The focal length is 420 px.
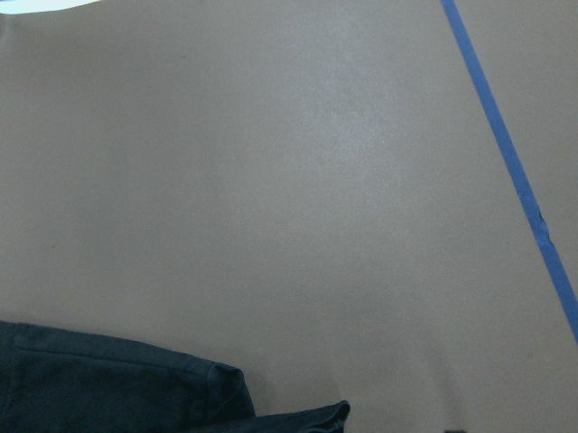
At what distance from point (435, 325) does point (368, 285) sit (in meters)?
0.047

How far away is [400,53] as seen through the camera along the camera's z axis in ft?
1.047

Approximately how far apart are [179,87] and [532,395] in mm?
318

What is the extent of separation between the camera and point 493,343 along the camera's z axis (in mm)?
252

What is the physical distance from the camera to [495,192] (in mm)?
280

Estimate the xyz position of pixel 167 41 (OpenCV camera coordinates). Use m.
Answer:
(-0.100, -0.142, 0.340)

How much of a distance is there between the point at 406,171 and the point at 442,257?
0.207ft

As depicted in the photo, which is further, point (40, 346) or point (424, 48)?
point (424, 48)

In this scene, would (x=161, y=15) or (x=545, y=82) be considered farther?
(x=161, y=15)

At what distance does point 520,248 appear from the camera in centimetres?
26.8

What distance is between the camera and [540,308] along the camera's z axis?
0.256 metres

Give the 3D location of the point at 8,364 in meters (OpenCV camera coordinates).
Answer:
(-0.181, 0.096, 0.266)

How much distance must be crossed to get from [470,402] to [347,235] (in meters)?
0.122

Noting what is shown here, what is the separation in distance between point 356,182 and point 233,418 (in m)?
0.170

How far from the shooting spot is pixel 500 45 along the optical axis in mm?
314

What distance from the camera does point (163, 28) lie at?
345 mm

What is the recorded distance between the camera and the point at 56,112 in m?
0.328

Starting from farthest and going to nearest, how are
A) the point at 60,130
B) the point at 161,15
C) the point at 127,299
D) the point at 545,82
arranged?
the point at 161,15, the point at 60,130, the point at 545,82, the point at 127,299

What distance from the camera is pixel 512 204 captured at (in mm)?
277

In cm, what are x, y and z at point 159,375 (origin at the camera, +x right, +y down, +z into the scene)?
(-8.1, 10.0, 25.9)

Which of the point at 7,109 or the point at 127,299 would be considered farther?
the point at 7,109

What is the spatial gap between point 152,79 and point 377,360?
10.43 inches

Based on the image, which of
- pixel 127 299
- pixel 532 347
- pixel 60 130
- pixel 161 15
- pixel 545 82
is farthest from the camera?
pixel 161 15
